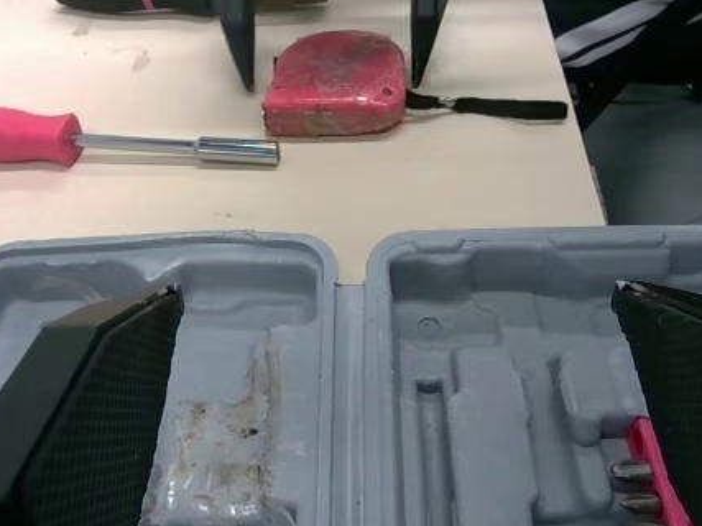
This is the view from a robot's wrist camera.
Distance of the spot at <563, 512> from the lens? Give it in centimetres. The z-distance from the camera to the spot at <563, 512> is 15.2cm.
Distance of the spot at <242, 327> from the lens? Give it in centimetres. The z-distance from the camera to the spot at <242, 327> is 19.7cm.
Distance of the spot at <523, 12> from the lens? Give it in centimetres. The z-distance from the camera to the spot at <523, 12> is 32.6cm.
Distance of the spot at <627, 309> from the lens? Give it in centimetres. The z-distance from the camera to the spot at <627, 309> is 9.9cm.
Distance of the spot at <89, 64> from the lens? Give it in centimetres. The z-distance from the camera to the spot at <89, 64> is 32.4cm.
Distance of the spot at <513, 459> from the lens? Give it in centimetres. The z-distance from the camera to the spot at <513, 459> is 15.7cm.
